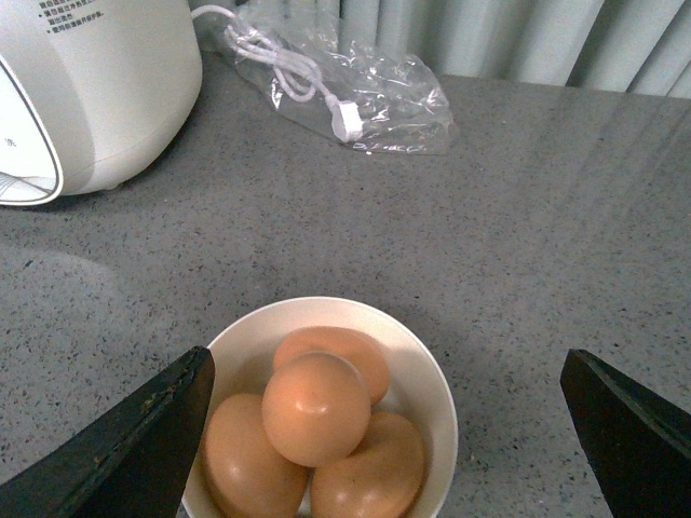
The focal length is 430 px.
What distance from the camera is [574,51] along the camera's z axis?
0.453 metres

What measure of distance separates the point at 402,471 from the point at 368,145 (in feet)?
0.875

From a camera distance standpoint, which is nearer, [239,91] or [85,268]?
[85,268]

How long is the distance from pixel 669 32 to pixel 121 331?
57.1 centimetres

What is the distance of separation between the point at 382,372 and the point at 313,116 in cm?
26.4

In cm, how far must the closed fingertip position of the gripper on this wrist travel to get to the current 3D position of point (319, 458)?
7.3

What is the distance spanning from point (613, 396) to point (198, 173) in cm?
32.2

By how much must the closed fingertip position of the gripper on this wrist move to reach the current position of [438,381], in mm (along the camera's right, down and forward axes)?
(33, 29, 91)

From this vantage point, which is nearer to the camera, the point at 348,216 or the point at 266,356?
the point at 266,356

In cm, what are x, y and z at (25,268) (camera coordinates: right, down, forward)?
(-20.5, 0.2, 27.2)

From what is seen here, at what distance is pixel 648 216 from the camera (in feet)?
1.125

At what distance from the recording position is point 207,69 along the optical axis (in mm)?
436

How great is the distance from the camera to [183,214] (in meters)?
0.309

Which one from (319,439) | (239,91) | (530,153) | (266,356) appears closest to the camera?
(319,439)

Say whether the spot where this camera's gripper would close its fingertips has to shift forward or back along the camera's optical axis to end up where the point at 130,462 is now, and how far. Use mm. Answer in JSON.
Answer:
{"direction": "back", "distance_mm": 30}

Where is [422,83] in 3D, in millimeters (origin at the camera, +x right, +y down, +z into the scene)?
(65, -155, 366)

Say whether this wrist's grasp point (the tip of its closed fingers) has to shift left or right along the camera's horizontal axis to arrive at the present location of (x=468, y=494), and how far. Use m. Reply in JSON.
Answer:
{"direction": "right", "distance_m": 0.051}

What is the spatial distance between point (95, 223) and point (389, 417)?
0.243m

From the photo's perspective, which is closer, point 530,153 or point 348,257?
point 348,257

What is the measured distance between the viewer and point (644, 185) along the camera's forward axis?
36.9 centimetres

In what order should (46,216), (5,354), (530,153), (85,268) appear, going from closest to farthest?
1. (5,354)
2. (85,268)
3. (46,216)
4. (530,153)

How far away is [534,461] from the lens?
0.713 ft

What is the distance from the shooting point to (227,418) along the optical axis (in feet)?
0.592

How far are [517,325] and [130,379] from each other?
9.00 inches

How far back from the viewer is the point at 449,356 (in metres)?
0.251

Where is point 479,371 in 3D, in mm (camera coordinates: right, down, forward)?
(77, 61, 247)

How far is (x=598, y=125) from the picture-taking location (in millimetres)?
425
